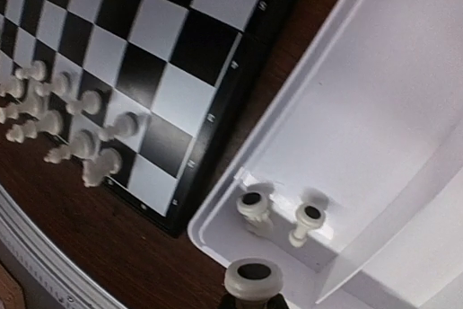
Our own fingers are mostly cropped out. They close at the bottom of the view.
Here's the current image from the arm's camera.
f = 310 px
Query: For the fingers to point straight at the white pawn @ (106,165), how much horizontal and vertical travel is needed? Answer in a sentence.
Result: Before approaching the white pawn @ (106,165), the arm must first move 9.4 cm left and 0.1 cm up.
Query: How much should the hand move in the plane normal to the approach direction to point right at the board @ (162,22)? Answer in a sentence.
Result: The alignment correction needed for the board @ (162,22) in gripper coordinates is 4.9 cm left and 8.7 cm up.
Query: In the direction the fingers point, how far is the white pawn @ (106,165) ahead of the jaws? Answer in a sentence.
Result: The along-axis distance from the fingertips to the white pawn @ (106,165) works out to 9.9 cm.
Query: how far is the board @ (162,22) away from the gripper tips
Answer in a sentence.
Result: Distance from the claw tips to the board @ (162,22) is estimated at 14.6 cm.
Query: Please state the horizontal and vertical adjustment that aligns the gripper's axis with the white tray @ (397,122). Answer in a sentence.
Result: You point straight at the white tray @ (397,122) after moving 7.6 cm right and 3.9 cm up.
